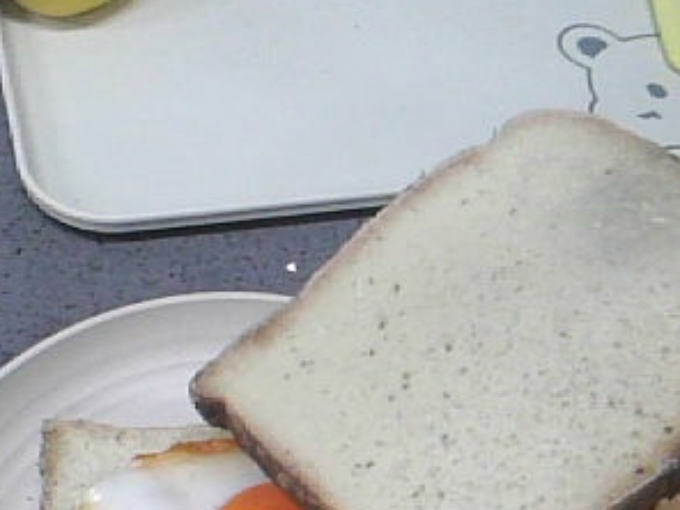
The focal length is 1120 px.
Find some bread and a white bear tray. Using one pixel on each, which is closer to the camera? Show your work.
Bread: at (524, 354), depth ≈ 27.2 cm
White bear tray: at (336, 33), depth ≈ 50.9 cm
Comparison: 27.2 < 50.9
Answer: bread
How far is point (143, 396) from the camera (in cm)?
36.4
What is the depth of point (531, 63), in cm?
51.7
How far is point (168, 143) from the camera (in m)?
0.447
